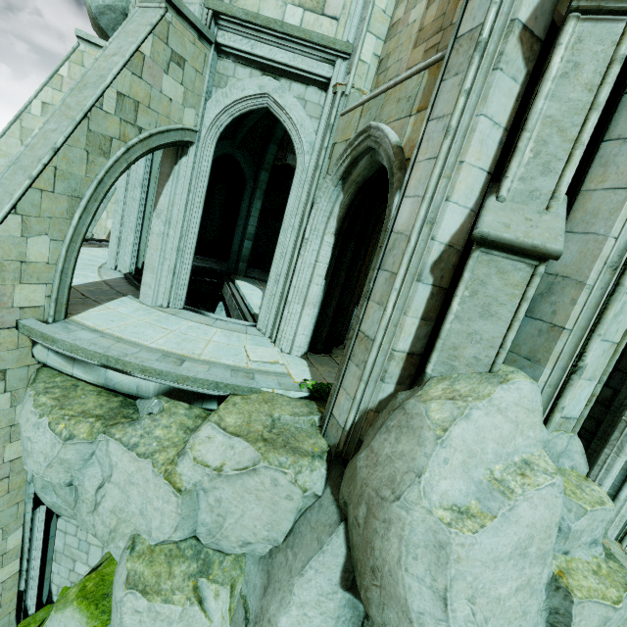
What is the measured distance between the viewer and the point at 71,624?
18.5 ft

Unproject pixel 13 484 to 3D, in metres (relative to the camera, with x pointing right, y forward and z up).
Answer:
(-6.26, 6.53, -3.56)

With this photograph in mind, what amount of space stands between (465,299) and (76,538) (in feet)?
32.8

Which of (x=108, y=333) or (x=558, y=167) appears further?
(x=108, y=333)

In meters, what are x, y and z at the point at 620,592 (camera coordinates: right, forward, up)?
(2.88, 2.94, -2.62)

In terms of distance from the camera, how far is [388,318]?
13.8ft

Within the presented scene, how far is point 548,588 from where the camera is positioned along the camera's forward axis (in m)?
2.93

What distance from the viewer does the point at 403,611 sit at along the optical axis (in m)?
2.68

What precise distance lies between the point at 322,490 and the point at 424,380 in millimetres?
2153

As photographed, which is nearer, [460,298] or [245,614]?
[460,298]

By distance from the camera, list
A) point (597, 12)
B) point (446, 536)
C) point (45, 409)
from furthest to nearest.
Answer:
1. point (45, 409)
2. point (597, 12)
3. point (446, 536)

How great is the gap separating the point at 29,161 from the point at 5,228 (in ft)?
4.07

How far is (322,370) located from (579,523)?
502 centimetres

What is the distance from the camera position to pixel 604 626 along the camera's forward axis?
2.85 m

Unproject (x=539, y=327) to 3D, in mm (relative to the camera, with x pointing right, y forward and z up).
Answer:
(2587, 3592, -163)

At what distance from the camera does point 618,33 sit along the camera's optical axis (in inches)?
118

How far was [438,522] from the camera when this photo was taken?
2635 millimetres

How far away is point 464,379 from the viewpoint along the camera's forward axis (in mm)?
3479

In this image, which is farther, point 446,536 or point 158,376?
point 158,376

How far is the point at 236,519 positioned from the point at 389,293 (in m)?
3.85

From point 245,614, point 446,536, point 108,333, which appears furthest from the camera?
point 108,333

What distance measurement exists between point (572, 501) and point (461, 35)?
5311 millimetres

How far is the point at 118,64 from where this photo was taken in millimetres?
5645
